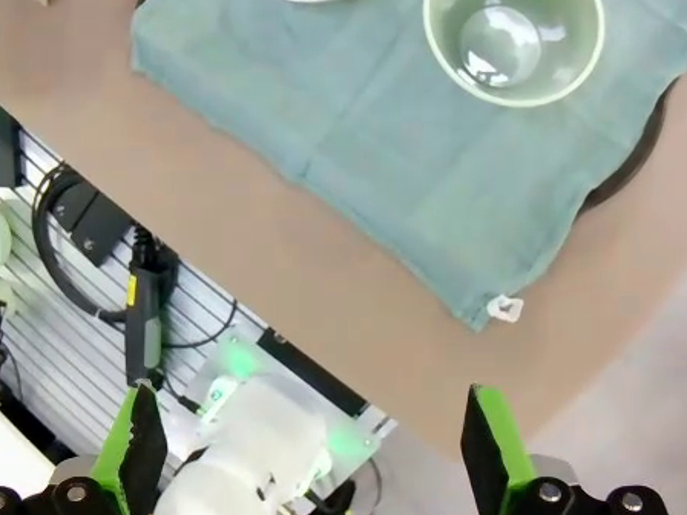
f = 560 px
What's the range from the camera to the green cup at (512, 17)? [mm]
Somewhere near 372 millimeters.
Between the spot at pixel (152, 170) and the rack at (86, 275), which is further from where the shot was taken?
The rack at (86, 275) is the more distant one.
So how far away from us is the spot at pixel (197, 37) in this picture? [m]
It's roughly 0.426 meters from the lens.
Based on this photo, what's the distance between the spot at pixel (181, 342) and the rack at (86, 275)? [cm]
It's about 16.8 centimeters.
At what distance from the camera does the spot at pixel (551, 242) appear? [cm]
The camera is 39.7 centimeters from the spot at pixel (551, 242).
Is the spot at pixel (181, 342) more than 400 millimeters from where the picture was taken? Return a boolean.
true
